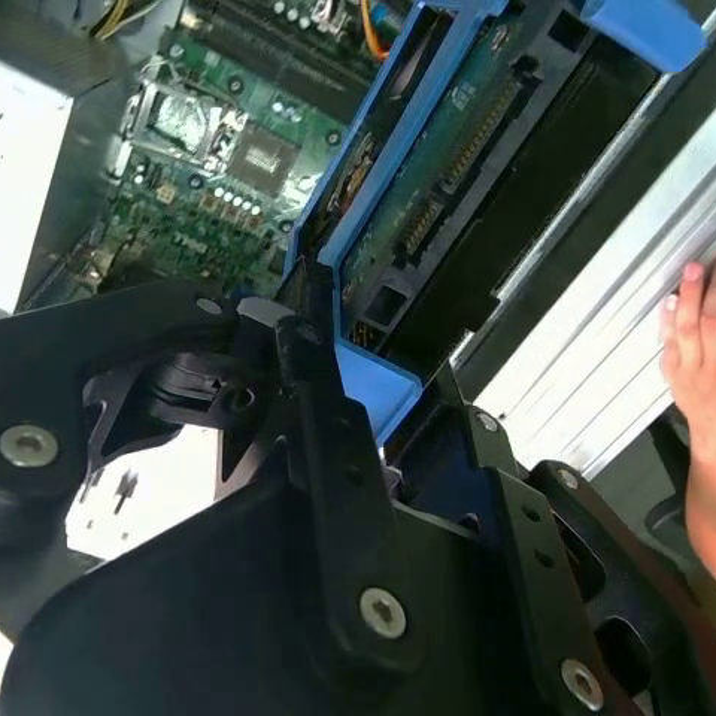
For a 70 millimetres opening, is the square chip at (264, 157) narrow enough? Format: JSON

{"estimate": true}

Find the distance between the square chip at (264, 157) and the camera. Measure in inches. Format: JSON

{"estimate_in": 16.8}

